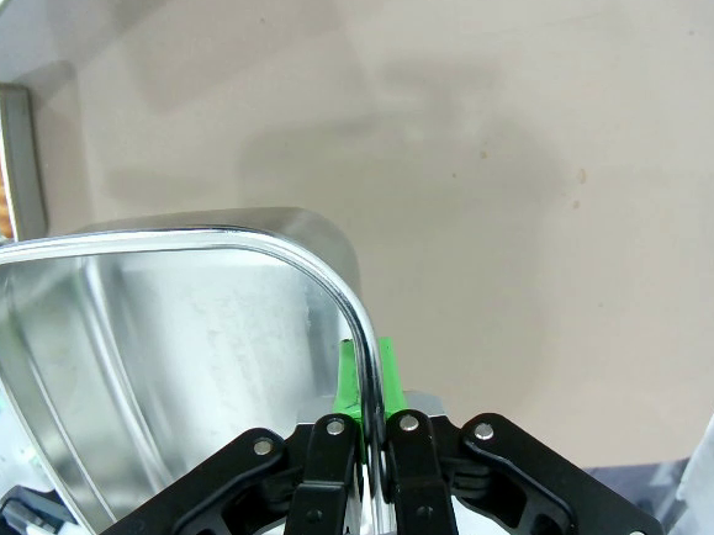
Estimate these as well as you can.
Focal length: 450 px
From where the picture was taken, pixel column 41, row 487 is about 62.6 cm away.
Pixel column 26, row 120 is at a depth of 33.8 cm.
Along the viewing axis, pixel column 400, row 321 lies beyond pixel column 292, row 22 by 6.6 cm.
The z-distance from the camera to pixel column 640, row 292 is 32.7 cm.
distance from pixel column 400, row 321 to pixel column 42, row 40 is roughly 43.5 cm
Pixel column 41, row 487 lies at a distance from pixel column 640, row 292 of about 97.7 cm.
